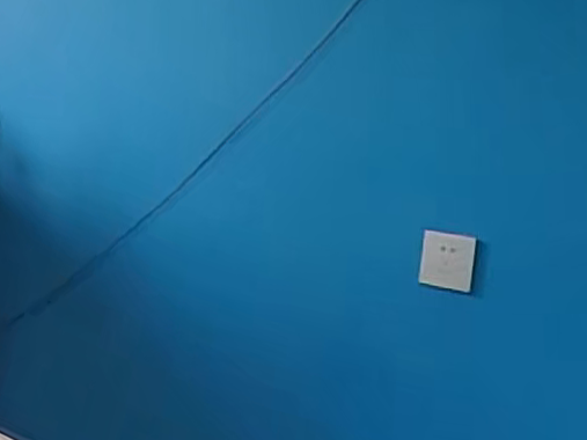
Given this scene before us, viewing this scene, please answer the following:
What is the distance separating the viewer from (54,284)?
6.060 ft

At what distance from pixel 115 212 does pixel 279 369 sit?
1.663 feet

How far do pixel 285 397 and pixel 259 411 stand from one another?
0.106 metres

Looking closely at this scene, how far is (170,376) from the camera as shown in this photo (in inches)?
71.62

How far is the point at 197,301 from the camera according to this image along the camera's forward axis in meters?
1.688

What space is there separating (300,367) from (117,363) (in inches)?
18.75

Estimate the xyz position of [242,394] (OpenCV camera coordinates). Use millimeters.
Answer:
(-119, 407, 1805)

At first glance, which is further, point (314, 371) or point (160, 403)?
point (160, 403)

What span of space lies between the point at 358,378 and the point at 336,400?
0.345 feet

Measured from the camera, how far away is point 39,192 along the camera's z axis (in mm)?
1772

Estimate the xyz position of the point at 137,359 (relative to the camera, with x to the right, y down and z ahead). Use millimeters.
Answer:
(-373, 333, 1833)

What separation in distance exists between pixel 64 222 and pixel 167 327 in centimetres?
34.2

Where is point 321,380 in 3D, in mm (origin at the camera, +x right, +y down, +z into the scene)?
(59, 345, 1670)

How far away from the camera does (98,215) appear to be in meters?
1.700

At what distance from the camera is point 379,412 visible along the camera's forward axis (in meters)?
1.656

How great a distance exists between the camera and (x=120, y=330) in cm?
182.0

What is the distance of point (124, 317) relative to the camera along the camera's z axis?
70.99 inches

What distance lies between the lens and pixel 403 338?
151.0cm

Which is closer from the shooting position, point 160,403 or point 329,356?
point 329,356

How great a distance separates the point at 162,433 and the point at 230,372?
260 millimetres
